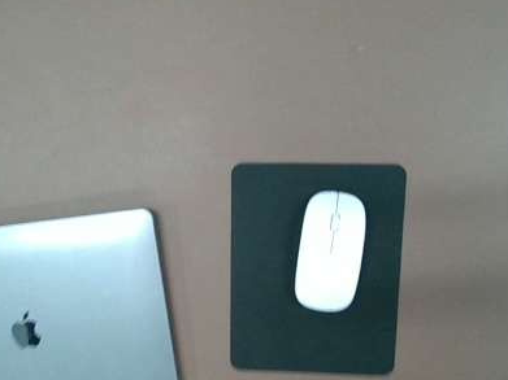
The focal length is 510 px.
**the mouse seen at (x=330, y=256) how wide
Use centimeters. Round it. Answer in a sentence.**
From the image, the width of the mouse seen at (x=330, y=256) is estimated at 6cm.

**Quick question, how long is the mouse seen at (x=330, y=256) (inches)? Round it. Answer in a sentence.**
The actual length of the mouse seen at (x=330, y=256) is close to 5in.

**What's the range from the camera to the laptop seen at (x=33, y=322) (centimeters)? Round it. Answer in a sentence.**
Looking through the camera, the laptop seen at (x=33, y=322) is about 52cm away.

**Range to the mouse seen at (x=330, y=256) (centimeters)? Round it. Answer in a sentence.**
The mouse seen at (x=330, y=256) is at a depth of 47cm.

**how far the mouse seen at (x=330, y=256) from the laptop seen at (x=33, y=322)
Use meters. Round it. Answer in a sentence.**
Between the mouse seen at (x=330, y=256) and the laptop seen at (x=33, y=322), the distance is 0.31m.

